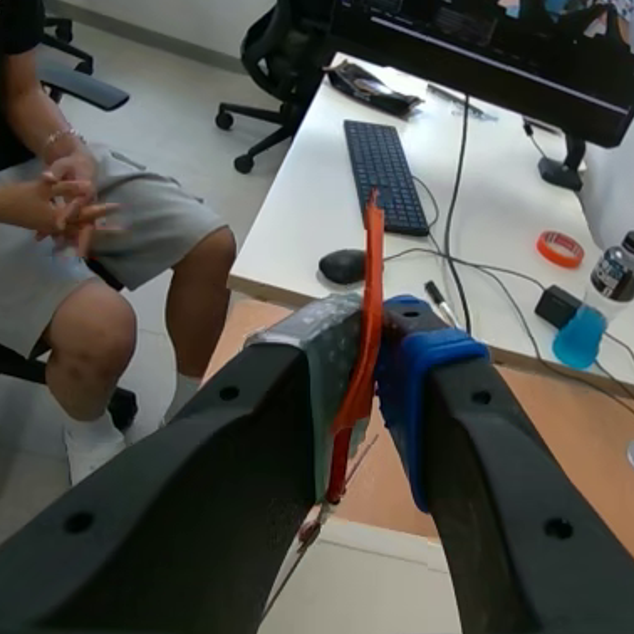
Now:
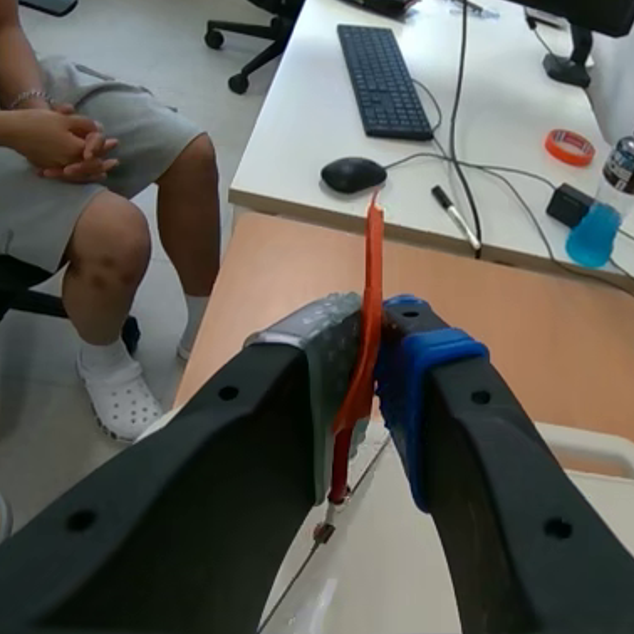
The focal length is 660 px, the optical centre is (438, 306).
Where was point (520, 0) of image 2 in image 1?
[518, 110]
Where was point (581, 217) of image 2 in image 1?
[568, 318]
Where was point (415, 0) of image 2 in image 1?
[419, 101]
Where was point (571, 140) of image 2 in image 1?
[562, 241]
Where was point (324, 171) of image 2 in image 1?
[322, 262]
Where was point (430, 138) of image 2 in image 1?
[426, 234]
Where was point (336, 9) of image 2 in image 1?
[344, 105]
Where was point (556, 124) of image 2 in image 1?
[547, 226]
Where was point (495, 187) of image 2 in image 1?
[487, 285]
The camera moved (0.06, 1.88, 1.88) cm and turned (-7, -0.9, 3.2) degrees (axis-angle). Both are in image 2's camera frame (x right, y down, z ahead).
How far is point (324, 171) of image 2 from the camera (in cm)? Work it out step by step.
In image 1: (322, 262)
Lens distortion: small
Corrected for the turn = (322, 262) rotated by (7, 0.9, -3.2) degrees = (326, 187)
Parallax in y = 187 - 171 = 16 px
Pixels from centre = 187 - 306 = -119 px
Depth = (focal length * move down - pixels from centre * move ahead) / parallax = (660 * 1.88 - (-119) * 1.88) / 16 = (1240.8 - (-223.72)) / 16 = 1464.52 / 16 = 91.5 cm
